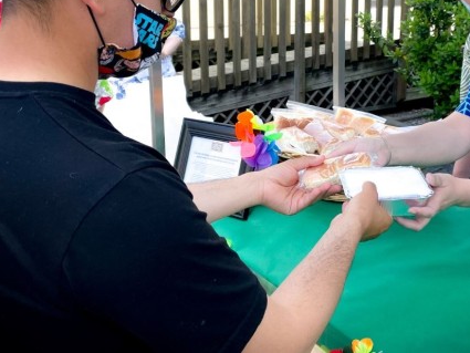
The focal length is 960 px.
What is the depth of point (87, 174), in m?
1.06
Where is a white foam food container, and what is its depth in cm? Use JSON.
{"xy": [387, 183], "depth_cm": 148.2}
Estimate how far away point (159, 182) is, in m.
1.09
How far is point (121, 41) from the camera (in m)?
1.21
